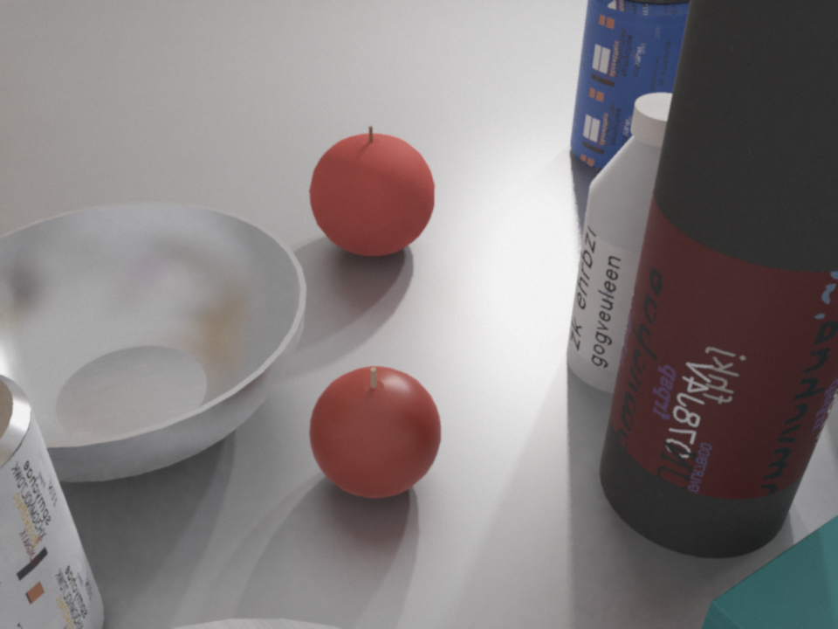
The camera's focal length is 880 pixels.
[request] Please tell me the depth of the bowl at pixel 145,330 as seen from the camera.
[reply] 0.502 m
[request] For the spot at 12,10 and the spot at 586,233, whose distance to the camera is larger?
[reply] the spot at 12,10
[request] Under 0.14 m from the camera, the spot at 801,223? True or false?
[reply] false
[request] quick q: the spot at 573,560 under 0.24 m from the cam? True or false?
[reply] false
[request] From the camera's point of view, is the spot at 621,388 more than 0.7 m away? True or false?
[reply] false
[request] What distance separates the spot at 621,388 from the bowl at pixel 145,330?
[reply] 0.272 m
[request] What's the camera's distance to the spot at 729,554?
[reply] 0.388 m
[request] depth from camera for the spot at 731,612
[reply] 0.334 m
